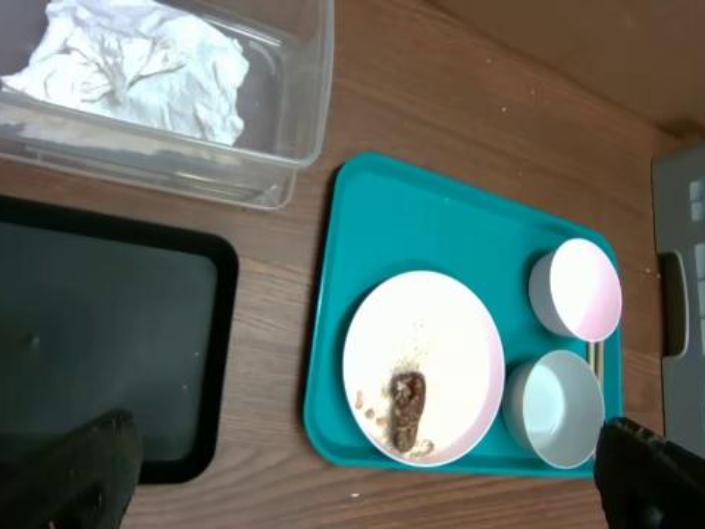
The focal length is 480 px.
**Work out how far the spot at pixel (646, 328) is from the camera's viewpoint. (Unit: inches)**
roughly 25.5 inches

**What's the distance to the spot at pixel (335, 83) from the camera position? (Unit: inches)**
roughly 20.1 inches

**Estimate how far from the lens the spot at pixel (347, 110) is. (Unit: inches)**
roughly 20.1 inches

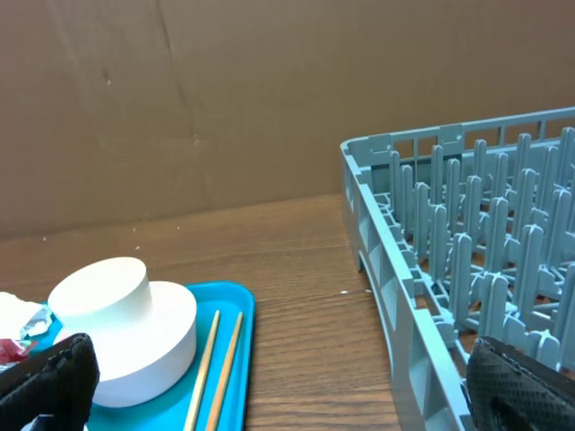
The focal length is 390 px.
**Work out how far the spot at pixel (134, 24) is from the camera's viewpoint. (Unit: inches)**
roughly 20.4 inches

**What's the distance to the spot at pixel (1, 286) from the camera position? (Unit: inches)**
roughly 20.4 inches

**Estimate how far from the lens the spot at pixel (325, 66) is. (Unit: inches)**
roughly 21.5 inches

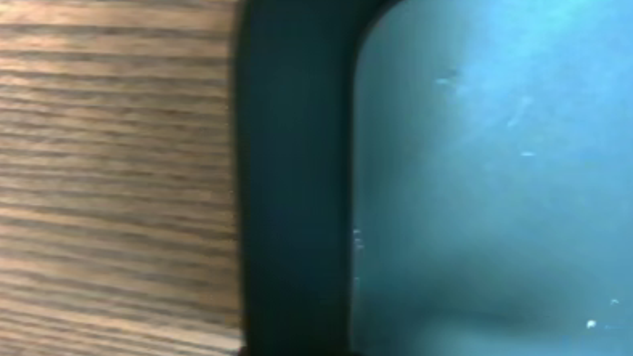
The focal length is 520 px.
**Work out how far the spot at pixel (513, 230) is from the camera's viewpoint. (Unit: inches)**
roughly 3.7 inches

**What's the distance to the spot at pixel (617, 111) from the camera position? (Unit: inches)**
roughly 3.4 inches

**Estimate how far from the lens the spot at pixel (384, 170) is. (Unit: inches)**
roughly 3.7 inches

